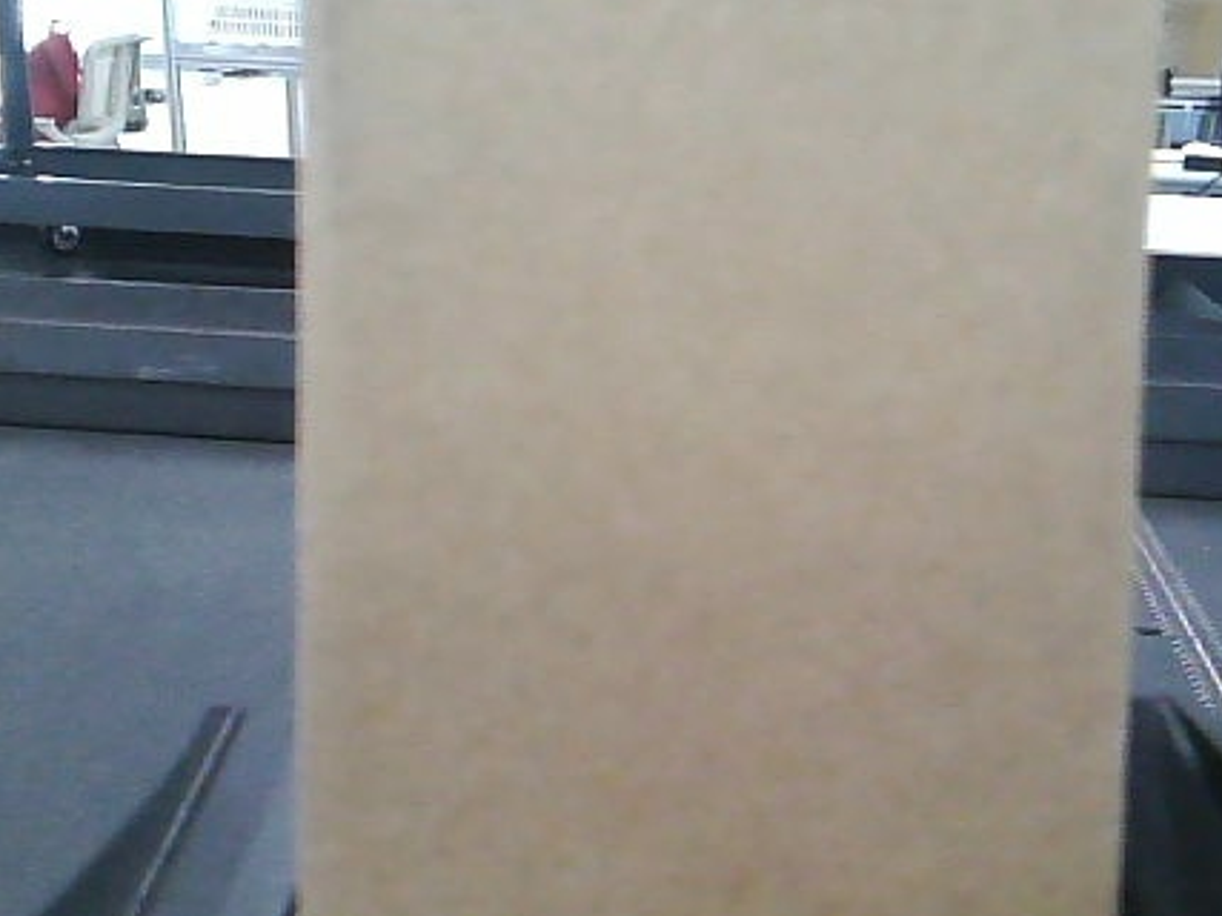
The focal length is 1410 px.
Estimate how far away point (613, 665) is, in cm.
8.7
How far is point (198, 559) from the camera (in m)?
0.817
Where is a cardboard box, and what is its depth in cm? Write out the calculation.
Pixel: (714, 402)
Edges: (299, 455), (1134, 455)
Apparent size = 1134 - 299 = 835 px
Actual size ≈ 5.1 cm
Depth = focal length * actual size / apparent size = 1410 * 5.1 / 835 = 8.6 cm
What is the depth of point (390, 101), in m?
0.084
